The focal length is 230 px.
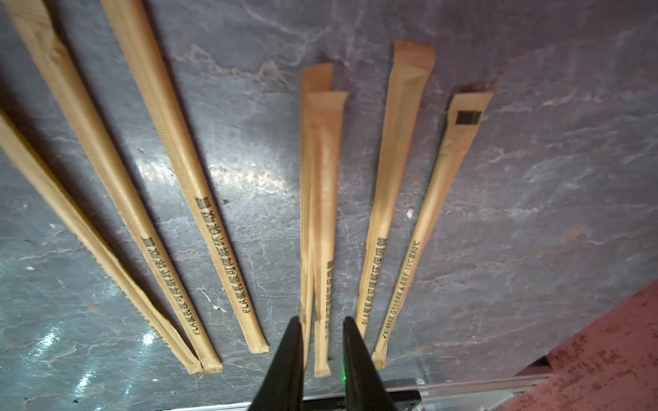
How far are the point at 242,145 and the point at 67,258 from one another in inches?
4.45

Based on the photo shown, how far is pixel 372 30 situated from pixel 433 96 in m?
0.04

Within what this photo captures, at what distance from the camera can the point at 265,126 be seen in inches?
3.69

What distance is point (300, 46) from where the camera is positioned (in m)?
0.08

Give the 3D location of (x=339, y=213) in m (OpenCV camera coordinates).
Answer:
(0.008, 0.006, 0.124)

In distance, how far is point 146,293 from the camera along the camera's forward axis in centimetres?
14.2

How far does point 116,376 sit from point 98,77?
23.8 centimetres

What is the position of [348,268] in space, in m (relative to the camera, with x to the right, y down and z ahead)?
(0.015, 0.040, 0.151)

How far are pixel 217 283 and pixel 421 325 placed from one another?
17.8 centimetres

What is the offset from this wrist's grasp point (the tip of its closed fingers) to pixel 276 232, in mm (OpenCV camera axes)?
(-27, -35, 31)

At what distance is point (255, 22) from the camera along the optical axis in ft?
0.24

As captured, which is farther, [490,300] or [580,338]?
[580,338]

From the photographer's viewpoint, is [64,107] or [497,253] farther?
[497,253]

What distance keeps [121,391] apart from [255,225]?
0.23m

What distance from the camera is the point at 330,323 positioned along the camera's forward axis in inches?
7.44

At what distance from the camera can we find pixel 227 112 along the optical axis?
89mm

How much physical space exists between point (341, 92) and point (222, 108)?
0.150 feet

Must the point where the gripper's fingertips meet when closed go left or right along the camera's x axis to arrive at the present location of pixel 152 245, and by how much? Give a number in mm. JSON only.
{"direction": "left", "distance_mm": 86}

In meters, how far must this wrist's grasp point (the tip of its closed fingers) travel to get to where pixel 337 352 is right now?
0.15

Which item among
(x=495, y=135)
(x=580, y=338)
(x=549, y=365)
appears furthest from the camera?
(x=549, y=365)

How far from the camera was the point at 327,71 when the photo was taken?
0.276 ft

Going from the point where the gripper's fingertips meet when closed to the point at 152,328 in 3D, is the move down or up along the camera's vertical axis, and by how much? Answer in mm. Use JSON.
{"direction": "down", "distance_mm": 33}

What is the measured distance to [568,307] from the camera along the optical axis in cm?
22.8

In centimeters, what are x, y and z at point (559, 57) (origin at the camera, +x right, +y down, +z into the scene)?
(9.4, -5.4, 9.2)

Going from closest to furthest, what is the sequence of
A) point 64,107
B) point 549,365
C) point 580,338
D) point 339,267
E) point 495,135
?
point 64,107 < point 495,135 < point 339,267 < point 580,338 < point 549,365

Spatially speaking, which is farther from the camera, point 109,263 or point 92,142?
point 109,263

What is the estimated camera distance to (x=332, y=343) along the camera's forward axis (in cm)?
21.0
